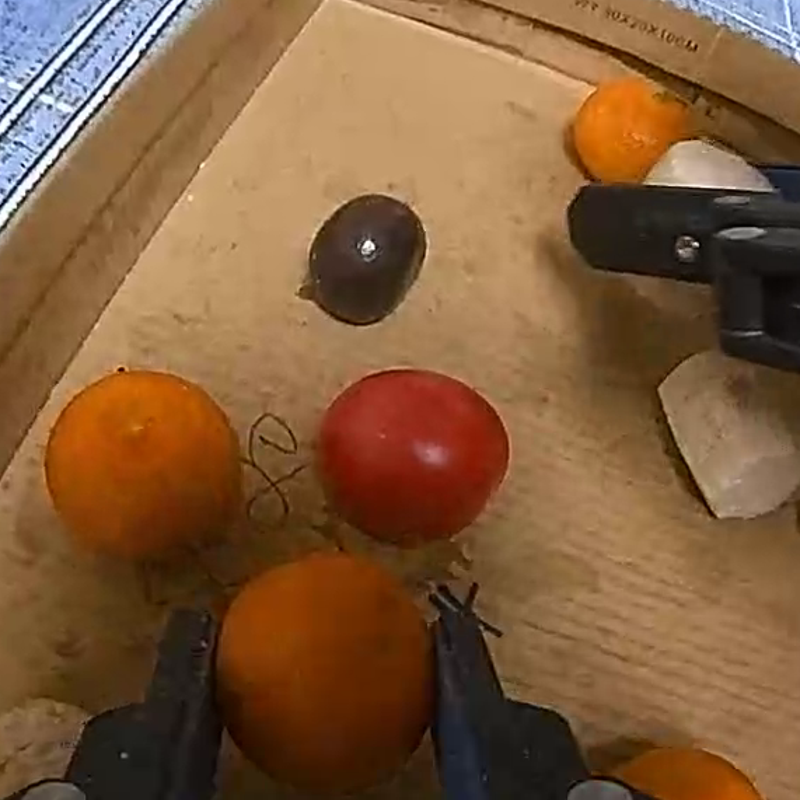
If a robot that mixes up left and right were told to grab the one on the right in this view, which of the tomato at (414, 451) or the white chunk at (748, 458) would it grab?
the tomato

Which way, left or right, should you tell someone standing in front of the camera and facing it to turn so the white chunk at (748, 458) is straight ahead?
left

